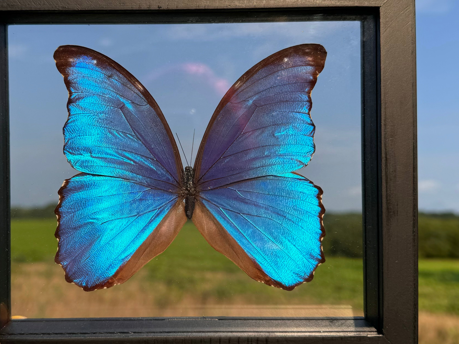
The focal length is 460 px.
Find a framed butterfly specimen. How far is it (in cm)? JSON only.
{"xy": [202, 188], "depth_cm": 20.6}
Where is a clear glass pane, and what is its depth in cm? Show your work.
Position in the image: (188, 112)
Endpoints: (11, 165), (358, 168)
Apparent size = √((358 - 11)² + (168 - 165)²) = 347 px
Real size ≈ 15.7 cm
Depth = focal length × real size / apparent size = 460 × 15.7 / 347 = 20.8 cm
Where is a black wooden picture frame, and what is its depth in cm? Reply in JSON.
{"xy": [191, 332], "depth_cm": 19.9}
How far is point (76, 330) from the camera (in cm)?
20.1
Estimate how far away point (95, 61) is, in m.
0.205
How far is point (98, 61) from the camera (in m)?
0.204
